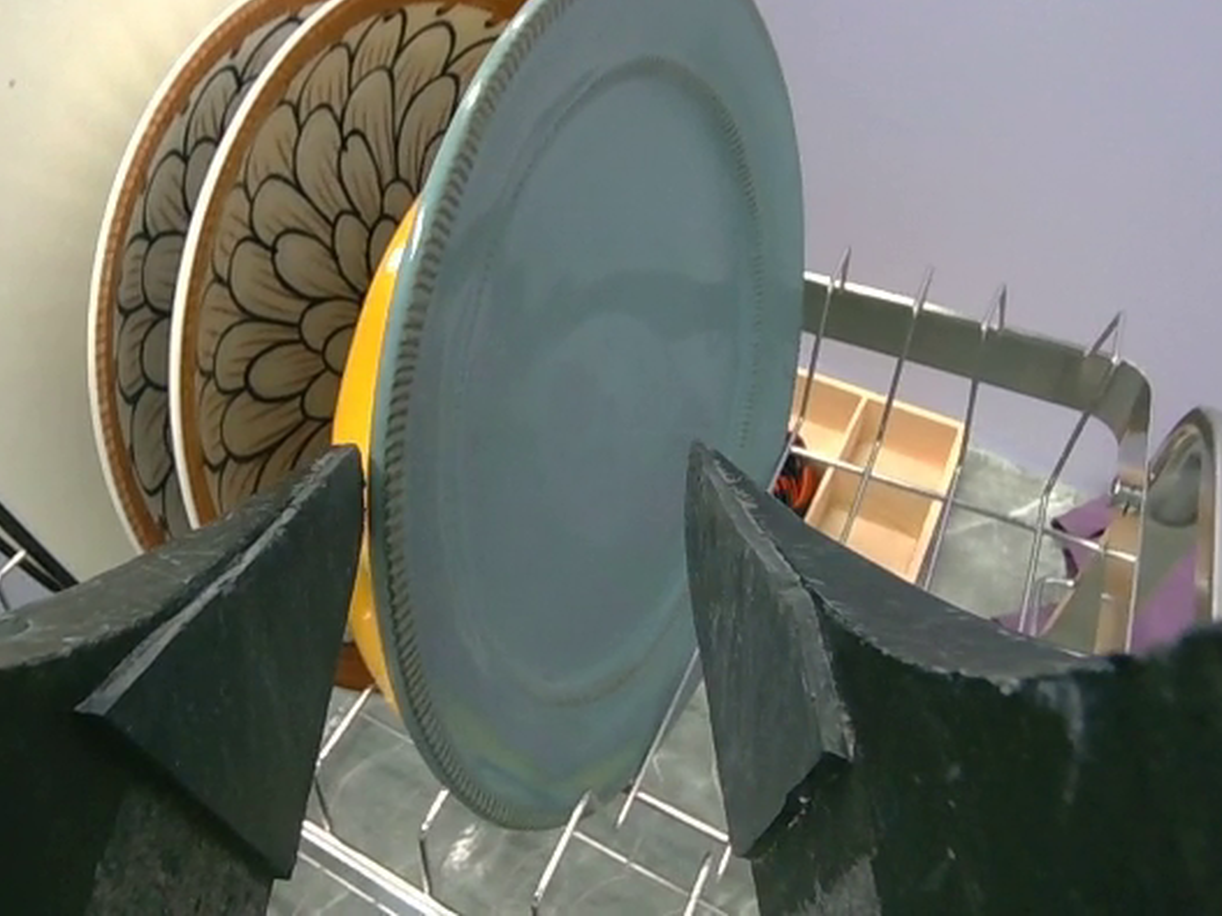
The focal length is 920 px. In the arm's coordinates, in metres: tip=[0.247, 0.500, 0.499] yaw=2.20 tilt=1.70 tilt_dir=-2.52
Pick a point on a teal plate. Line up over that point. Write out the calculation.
Teal plate: pixel (597, 307)
Where the gripper would land: (571, 748)
Error right in the picture ≈ 0.013 m
Error up in the picture ≈ 0.069 m
Picture right, in the arm's axes = (cos(yaw), sin(yaw)) = (cos(2.20), sin(2.20)) = (-0.589, 0.808)
Picture up, in the arm's axes = (-sin(yaw), cos(yaw)) = (-0.808, -0.589)
Move = error right × picture right + error up × picture up = 0.013 × (-0.589, 0.808) + 0.069 × (-0.808, -0.589) = (-0.063, -0.030) m
Target = tip + move = (0.247, 0.500) + (-0.063, -0.030) = (0.184, 0.470) m
Length of the move = √((-0.063)² + (-0.030)²) = 0.070 m
Lined up before the move (within 0.02 m)? 0.070 ≥ 0.02, so no
